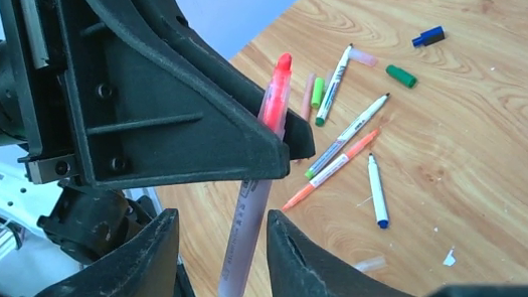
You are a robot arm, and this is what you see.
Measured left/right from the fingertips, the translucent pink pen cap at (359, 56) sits 0.18 m to the right.
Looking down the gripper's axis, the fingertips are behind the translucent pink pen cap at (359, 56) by 0.35 m.
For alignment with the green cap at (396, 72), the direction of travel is right.
